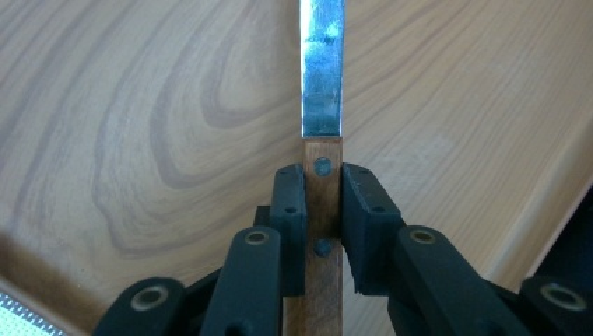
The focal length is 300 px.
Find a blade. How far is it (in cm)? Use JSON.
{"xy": [322, 63], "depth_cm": 9.2}
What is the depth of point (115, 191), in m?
0.10
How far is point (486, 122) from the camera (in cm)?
14.0
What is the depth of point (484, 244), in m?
0.14
